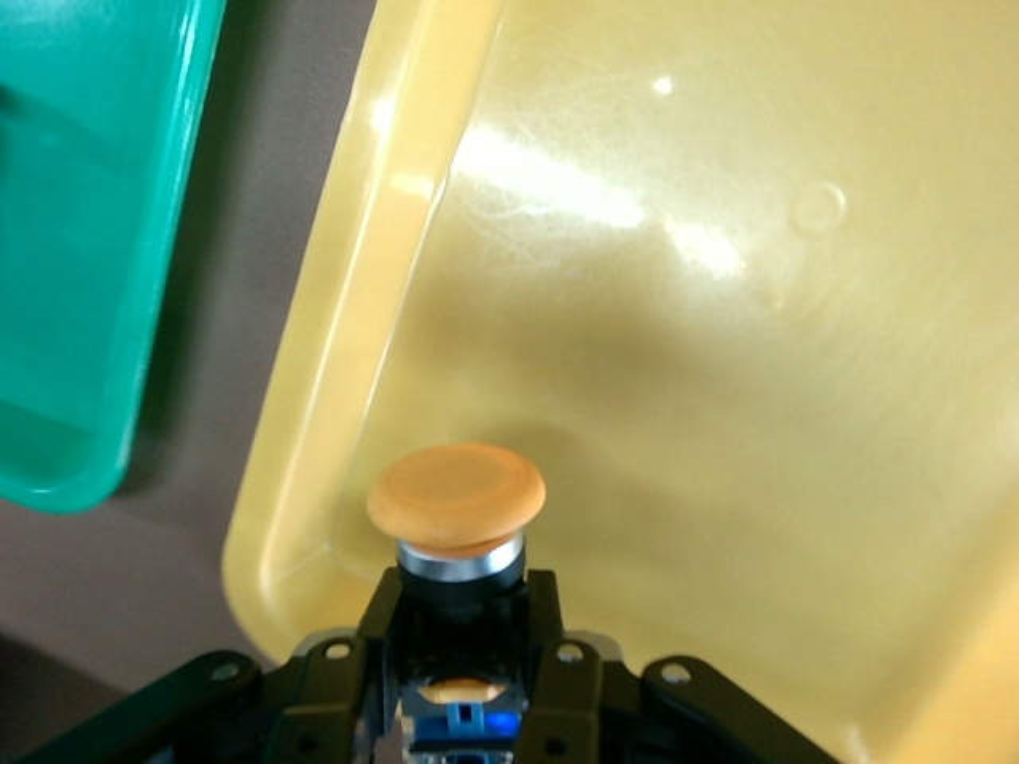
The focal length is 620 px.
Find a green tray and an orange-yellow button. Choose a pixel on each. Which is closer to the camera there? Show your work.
Green tray: pixel (104, 78), depth ≈ 19.3 cm
Orange-yellow button: pixel (454, 497), depth ≈ 13.7 cm
Compare the depths: 13.7 < 19.3
Closer to the camera: orange-yellow button
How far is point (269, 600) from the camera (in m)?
0.202
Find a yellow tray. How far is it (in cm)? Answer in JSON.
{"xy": [685, 253], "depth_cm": 18.6}
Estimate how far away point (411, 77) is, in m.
0.168
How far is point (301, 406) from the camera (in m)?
0.185
